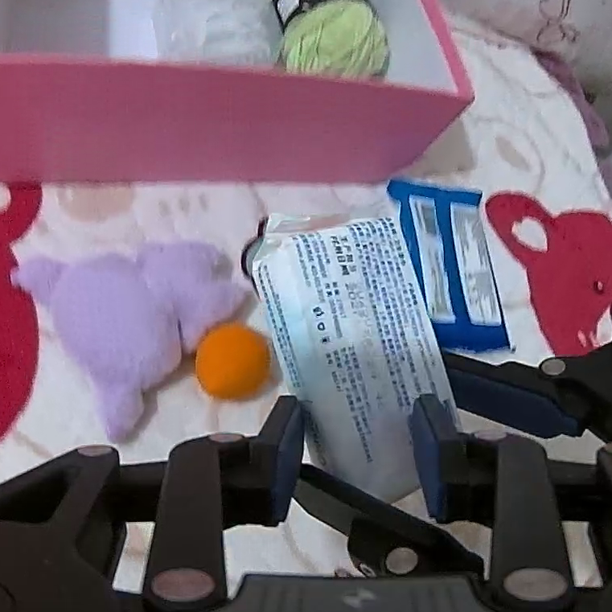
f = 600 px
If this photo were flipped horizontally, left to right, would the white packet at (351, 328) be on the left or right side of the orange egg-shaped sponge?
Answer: Left.
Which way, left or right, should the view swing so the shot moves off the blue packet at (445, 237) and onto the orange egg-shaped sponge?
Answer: Left.
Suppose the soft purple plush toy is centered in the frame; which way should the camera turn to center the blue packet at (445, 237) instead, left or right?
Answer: Right.
